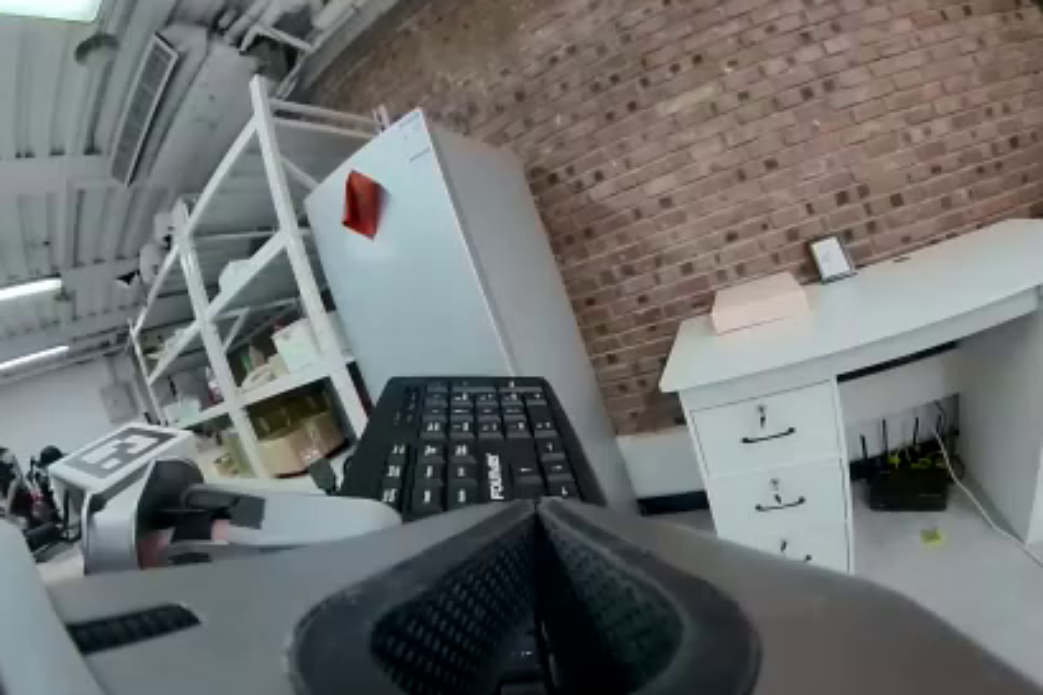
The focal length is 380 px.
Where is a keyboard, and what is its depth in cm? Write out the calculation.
Position in the image: (446, 444)
Opposite edges: (357, 448), (578, 448)
Size in the image = 578 - 357 = 221 px
Physical size ≈ 14.7 cm
Depth = focal length × physical size / size in the image = 380 × 14.7 / 221 = 25.3 cm
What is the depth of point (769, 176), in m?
1.093
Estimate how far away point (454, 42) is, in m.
1.435
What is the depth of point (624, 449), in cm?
144.7
